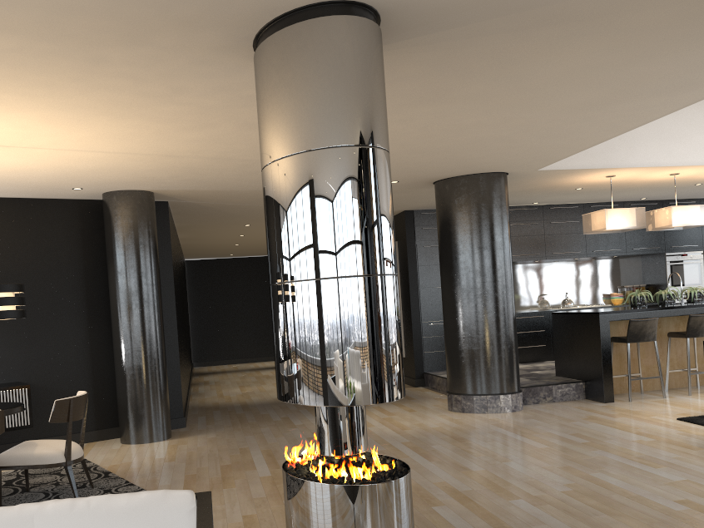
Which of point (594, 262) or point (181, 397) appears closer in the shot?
point (181, 397)

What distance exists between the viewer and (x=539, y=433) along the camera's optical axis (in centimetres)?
691

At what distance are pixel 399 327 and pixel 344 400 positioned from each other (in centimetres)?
45

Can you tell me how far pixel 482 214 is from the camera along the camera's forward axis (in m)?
8.38

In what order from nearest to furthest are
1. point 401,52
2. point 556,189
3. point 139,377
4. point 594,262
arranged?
point 401,52 < point 139,377 < point 556,189 < point 594,262

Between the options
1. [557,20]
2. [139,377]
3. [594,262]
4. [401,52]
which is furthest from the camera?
[594,262]

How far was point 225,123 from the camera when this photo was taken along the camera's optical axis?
5.46 metres

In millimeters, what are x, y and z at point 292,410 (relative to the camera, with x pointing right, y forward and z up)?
(-788, 9619, -1939)

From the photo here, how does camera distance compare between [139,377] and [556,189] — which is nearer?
[139,377]

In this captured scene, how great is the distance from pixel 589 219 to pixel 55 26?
286 inches

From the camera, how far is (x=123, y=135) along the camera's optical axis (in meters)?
5.62

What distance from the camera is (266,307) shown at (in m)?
19.0

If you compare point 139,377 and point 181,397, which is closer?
point 139,377

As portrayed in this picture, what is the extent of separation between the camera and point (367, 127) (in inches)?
135

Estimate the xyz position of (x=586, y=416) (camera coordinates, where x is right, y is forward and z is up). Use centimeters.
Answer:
(249, 769, -162)

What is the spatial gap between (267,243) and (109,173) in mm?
3787

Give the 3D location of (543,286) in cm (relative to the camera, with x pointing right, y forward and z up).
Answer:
(326, 1248, -39)

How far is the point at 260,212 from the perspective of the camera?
34.5 ft

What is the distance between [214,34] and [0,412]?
117 inches

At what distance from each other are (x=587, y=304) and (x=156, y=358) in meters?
7.76

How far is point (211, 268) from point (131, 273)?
36.0 feet

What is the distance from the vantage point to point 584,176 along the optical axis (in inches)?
362

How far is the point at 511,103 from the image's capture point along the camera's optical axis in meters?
5.43
